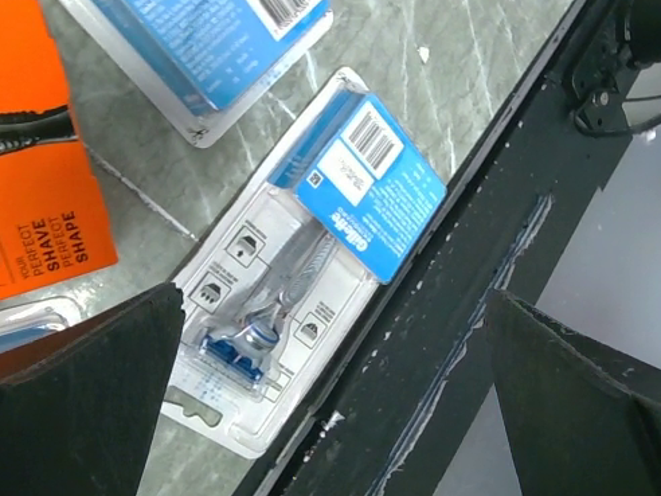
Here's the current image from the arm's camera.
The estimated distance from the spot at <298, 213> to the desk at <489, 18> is 19 centimeters.
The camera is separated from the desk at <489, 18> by 34 centimeters.
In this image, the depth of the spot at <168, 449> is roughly 26 centimeters.
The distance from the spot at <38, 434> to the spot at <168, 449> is 19 centimeters.
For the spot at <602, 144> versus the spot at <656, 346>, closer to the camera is the spot at <602, 144>.
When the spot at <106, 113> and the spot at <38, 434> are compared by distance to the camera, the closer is the spot at <38, 434>.
